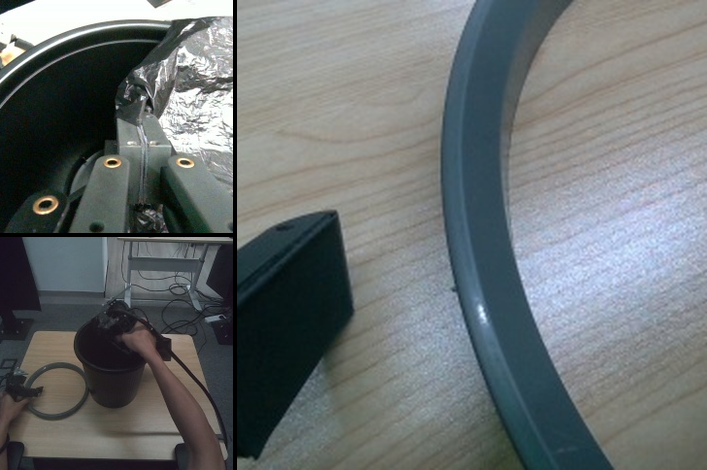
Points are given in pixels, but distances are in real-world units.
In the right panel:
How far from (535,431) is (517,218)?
0.171 ft

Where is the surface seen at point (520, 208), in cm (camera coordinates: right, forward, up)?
(1.2, 10.5, 0.7)

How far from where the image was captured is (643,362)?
3.44 inches

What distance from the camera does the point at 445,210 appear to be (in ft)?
0.26

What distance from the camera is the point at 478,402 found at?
8.9 cm

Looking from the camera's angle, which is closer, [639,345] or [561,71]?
[639,345]

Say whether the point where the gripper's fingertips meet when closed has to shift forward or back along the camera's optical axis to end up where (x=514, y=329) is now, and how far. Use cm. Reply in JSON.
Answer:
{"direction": "back", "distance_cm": 3.4}

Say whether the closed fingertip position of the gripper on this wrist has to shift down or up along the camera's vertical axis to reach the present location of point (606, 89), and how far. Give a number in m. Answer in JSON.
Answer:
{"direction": "up", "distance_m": 0.037}

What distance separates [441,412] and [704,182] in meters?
0.08

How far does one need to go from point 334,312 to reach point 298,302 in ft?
0.04

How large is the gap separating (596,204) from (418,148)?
4.9cm

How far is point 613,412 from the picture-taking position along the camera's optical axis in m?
0.09

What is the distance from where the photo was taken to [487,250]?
7.7 centimetres

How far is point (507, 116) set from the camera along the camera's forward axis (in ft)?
0.33

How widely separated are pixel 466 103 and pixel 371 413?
0.220 ft

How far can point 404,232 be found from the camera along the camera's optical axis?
0.349 feet

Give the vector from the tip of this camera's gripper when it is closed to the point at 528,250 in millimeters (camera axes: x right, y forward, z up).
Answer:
(-6, -6, -8)

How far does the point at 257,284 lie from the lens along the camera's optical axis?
0.214 feet

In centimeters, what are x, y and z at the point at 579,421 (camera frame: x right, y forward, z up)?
(1.7, 6.5, -2.9)

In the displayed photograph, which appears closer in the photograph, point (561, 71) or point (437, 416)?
point (437, 416)

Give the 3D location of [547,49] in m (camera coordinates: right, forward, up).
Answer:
(0.022, 0.124, 0.055)

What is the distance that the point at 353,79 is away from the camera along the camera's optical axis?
12.7 cm

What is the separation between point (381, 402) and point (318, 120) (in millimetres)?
76

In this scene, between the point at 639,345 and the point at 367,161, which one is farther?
the point at 367,161

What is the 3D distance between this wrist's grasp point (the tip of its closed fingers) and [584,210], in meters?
0.009
